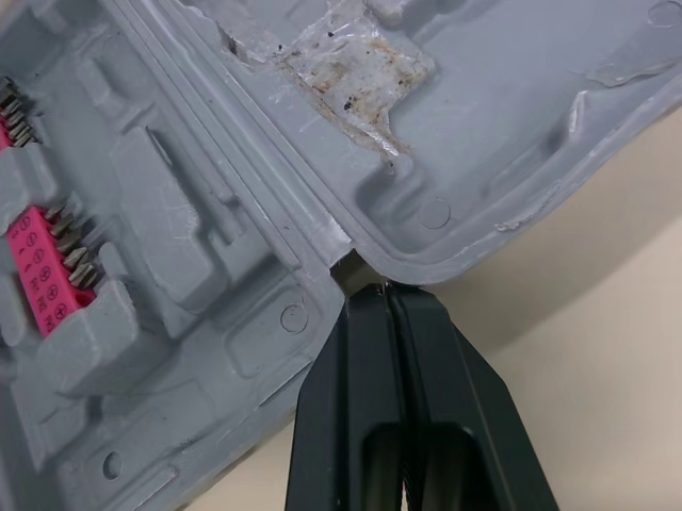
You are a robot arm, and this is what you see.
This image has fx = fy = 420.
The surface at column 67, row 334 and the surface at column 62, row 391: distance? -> 17 mm.
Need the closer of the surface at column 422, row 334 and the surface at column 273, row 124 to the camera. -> The surface at column 422, row 334.
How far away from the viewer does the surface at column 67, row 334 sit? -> 130 mm.
